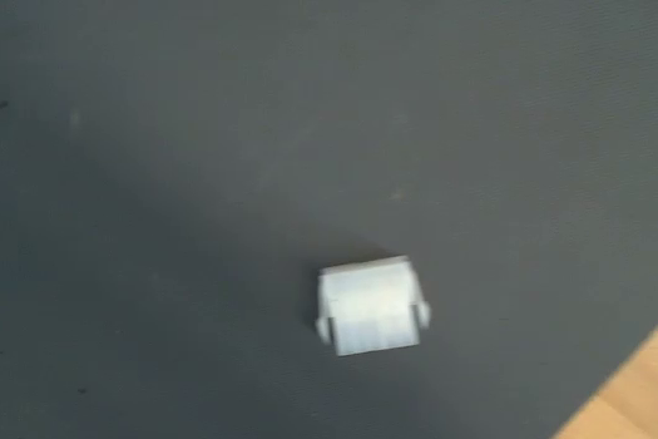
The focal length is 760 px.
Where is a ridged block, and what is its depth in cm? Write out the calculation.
Location: (370, 307)
Opposite edges: (317, 315), (423, 298)
Apparent size = sqrt((423 - 317)^2 + (315 - 298)^2) = 107 px
Real size: about 3.0 cm
Distance from the camera = focal length * real size / apparent size = 760 * 3.0 / 107 = 21.3 cm
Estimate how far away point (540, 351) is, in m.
0.220
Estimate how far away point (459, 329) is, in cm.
21.8
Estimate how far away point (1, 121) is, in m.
0.203
